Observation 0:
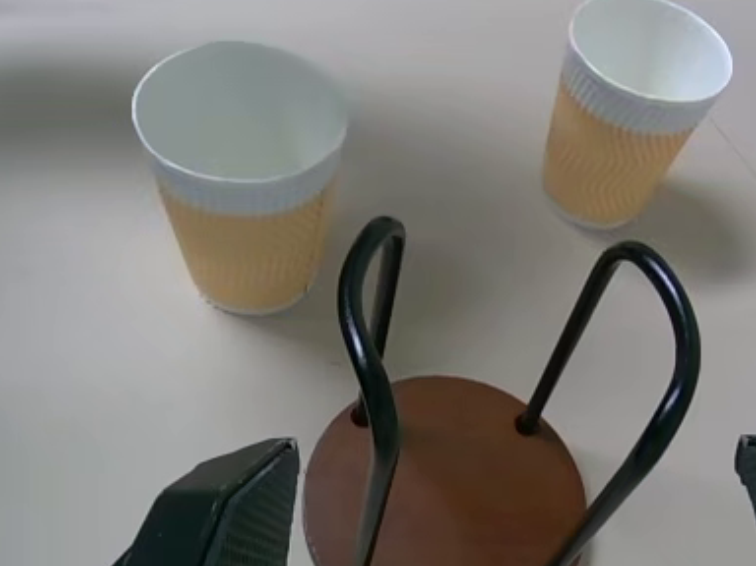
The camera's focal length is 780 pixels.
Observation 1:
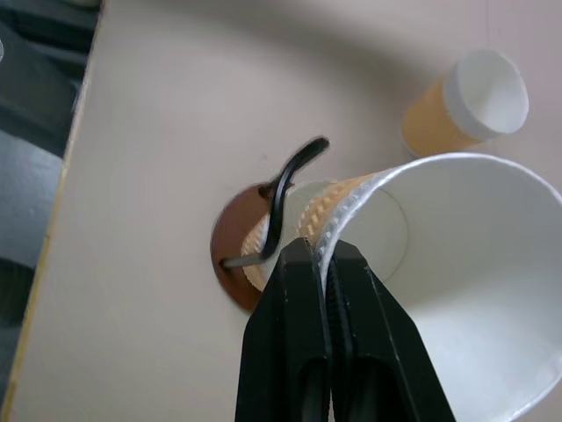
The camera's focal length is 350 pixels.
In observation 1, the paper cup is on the right.
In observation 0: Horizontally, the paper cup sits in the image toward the left.
